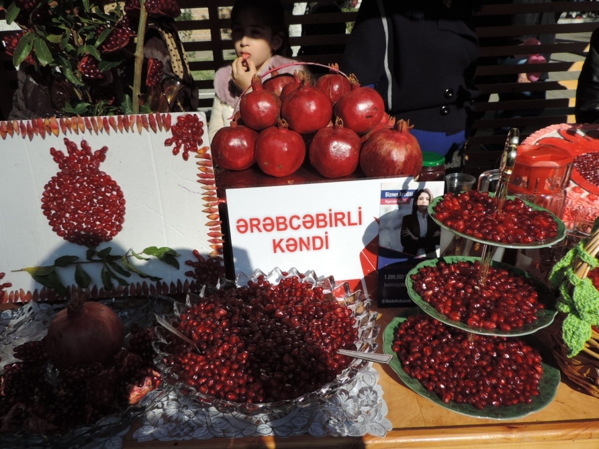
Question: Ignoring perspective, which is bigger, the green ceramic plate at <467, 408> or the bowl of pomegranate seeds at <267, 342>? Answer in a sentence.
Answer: The bigger one is the bowl of pomegranate seeds.

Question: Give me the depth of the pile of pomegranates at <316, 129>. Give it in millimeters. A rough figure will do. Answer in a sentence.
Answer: That's 980 millimetres.

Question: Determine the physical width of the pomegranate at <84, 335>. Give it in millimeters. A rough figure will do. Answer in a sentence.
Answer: It measures about 112 millimetres.

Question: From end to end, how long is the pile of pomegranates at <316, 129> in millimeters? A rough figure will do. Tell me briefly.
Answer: Around 320 millimetres, longest side.

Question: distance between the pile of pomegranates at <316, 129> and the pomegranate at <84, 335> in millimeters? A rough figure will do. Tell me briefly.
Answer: Around 481 millimetres, point to point.

